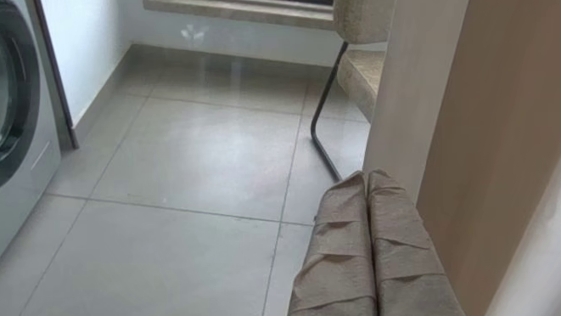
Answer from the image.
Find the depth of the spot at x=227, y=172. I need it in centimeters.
164.5
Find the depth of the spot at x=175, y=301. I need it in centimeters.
131.3
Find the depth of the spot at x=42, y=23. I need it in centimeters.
145.6
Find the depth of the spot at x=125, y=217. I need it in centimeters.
150.5
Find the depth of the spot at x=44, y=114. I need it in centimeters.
148.5
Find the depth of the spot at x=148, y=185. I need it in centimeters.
159.4
